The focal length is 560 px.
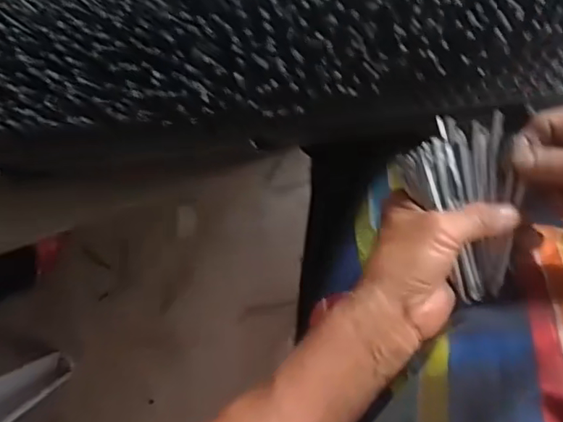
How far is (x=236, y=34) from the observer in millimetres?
404

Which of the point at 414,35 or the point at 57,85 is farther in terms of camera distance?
the point at 57,85

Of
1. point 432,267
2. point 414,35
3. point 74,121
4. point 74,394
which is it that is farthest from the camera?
point 74,394

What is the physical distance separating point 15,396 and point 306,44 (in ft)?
2.752

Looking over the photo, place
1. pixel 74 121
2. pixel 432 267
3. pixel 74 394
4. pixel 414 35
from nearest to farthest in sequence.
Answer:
pixel 432 267, pixel 414 35, pixel 74 121, pixel 74 394

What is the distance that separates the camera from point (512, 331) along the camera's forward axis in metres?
0.339

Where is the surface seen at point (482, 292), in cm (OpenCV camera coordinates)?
(13.4, 5.3, 36.7)

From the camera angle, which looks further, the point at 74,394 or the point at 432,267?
the point at 74,394

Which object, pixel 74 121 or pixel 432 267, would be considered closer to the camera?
pixel 432 267

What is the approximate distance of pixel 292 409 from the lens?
1.150ft

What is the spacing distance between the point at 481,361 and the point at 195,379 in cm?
79.1

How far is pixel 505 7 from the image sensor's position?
360 mm

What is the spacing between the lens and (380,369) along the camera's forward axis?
0.352 m

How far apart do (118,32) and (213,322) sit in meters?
0.707

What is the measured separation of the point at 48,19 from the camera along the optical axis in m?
0.443

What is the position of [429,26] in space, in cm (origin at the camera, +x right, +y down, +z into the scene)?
(10.5, -13.1, 37.3)

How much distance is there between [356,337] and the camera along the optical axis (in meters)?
0.346

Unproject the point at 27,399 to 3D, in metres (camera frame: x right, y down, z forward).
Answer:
(-0.406, 0.299, 1.031)

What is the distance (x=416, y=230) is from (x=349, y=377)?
9.6 centimetres

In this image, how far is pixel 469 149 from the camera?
0.357 meters

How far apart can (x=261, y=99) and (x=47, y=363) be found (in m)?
0.833

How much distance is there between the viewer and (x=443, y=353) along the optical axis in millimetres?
342

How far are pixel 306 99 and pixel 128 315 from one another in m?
0.807
